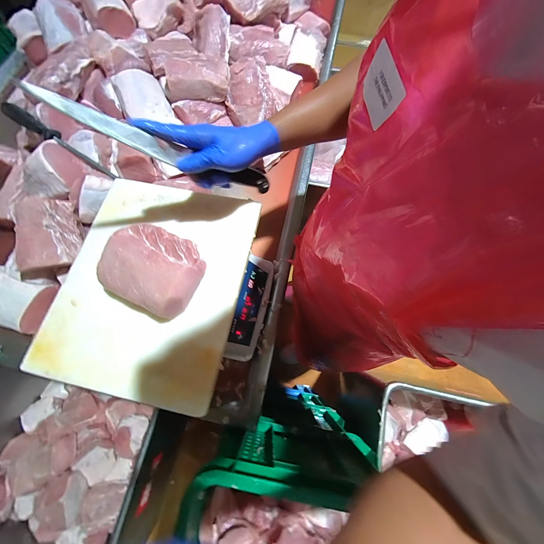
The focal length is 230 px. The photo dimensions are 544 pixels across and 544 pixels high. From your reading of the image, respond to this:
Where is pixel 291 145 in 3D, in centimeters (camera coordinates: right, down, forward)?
(3.2, -20.1, 36.7)

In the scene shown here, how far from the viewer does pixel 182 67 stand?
0.602 meters

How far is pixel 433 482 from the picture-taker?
0.742ft

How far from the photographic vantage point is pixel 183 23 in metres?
0.701

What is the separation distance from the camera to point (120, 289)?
355mm

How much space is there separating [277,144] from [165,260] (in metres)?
0.245

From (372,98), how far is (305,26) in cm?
96.0

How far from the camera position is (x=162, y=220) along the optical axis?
1.433 feet

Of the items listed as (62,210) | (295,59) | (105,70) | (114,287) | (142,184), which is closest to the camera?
(114,287)

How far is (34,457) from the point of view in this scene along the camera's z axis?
0.824 m

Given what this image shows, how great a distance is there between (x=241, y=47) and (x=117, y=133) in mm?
657

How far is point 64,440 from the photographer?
85.1 centimetres

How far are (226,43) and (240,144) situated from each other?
1.996 feet

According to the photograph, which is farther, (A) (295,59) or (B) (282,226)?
(A) (295,59)

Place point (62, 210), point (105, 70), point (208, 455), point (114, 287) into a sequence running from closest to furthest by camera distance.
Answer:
point (114, 287)
point (62, 210)
point (105, 70)
point (208, 455)

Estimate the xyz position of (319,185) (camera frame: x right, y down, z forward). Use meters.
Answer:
(0.178, -0.324, 0.862)

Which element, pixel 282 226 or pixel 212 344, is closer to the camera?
pixel 212 344

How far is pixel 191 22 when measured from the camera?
0.707 m

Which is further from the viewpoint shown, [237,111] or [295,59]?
[295,59]

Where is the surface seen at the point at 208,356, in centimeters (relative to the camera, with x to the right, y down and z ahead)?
(-10.0, 13.3, 36.4)

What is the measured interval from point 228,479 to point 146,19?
112.2cm

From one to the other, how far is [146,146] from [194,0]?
75.9cm

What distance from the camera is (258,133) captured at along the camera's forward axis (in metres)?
0.335
